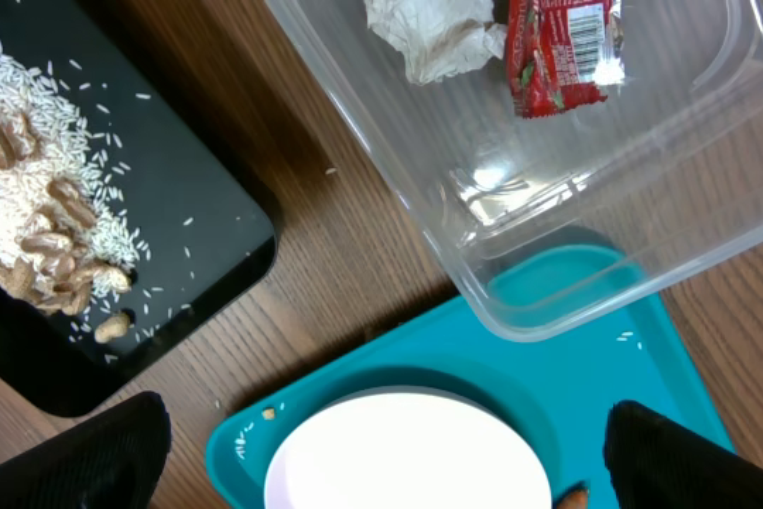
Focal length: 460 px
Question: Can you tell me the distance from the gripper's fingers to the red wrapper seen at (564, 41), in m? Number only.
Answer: 0.18

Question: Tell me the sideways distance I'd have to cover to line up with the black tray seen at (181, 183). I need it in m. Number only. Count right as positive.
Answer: -0.11

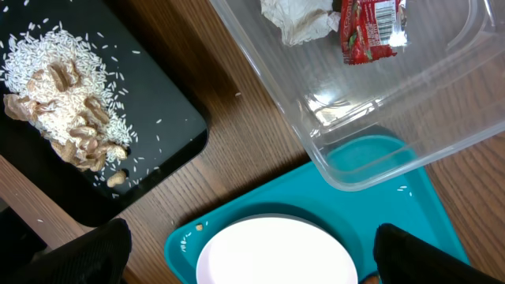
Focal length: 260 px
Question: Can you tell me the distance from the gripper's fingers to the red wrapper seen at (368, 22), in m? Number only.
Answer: 0.18

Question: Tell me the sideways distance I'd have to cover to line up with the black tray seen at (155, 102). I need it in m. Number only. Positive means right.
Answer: -0.10

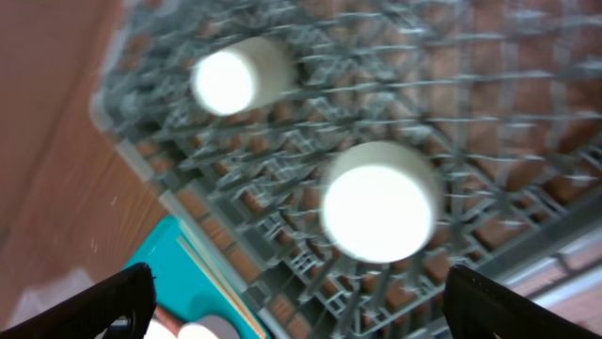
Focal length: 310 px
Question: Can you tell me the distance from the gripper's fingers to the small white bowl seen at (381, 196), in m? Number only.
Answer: 0.18

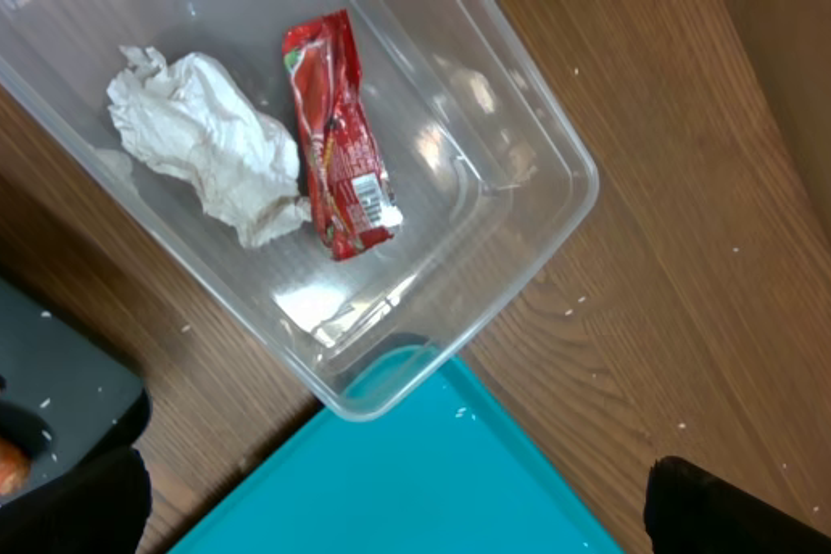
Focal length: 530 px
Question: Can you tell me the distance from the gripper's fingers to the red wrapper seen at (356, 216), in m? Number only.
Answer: 0.24

